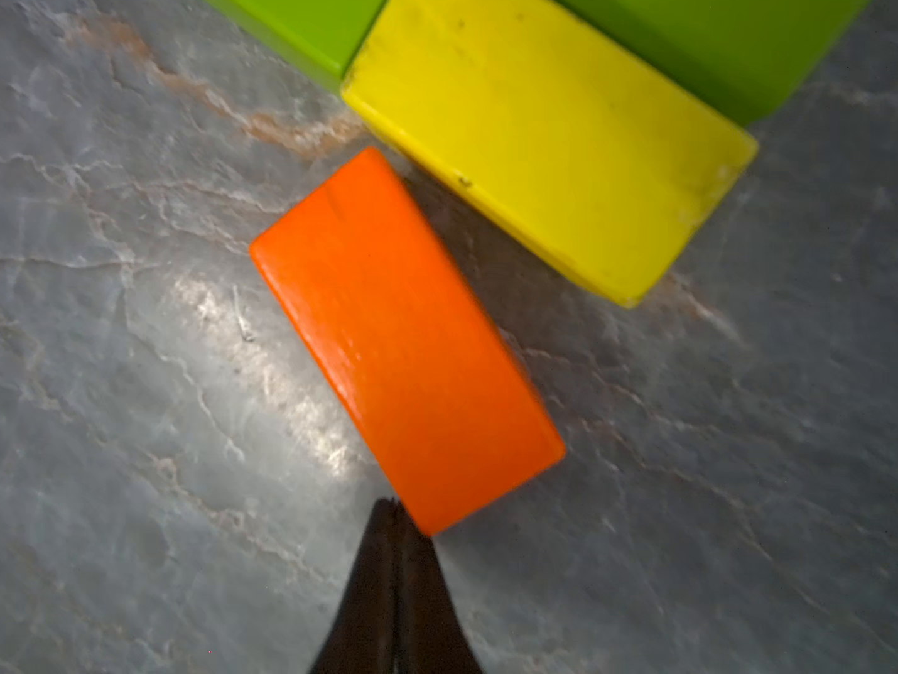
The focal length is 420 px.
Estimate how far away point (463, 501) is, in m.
0.07
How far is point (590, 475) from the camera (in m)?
0.10
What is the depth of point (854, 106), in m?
0.09
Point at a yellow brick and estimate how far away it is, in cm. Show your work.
Location: (569, 141)
Opposite edges: (379, 15), (695, 230)
Apparent size = √((695 - 379)² + (230 - 15)²) = 382 px
Physical size ≈ 5.9 cm
Distance from the camera = focal length × physical size / apparent size = 420 × 5.9 / 382 = 6.5 cm
